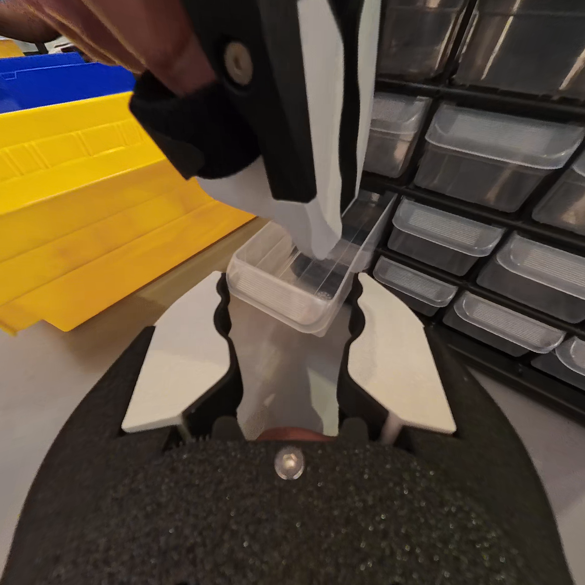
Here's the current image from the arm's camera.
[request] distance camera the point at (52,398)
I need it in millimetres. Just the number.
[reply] 170
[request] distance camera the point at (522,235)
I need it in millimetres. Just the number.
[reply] 128
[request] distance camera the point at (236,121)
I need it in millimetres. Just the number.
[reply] 62
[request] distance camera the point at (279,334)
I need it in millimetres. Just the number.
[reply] 208
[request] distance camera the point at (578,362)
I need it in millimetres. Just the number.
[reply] 142
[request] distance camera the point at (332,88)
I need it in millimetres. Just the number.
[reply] 66
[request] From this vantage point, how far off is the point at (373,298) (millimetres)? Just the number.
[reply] 104
